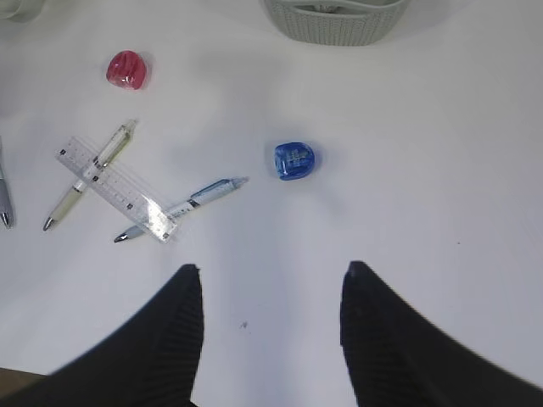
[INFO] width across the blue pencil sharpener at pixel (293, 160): 4.1 cm
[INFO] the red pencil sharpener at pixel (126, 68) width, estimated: 4.2 cm
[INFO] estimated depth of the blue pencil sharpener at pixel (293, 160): 42.1 cm
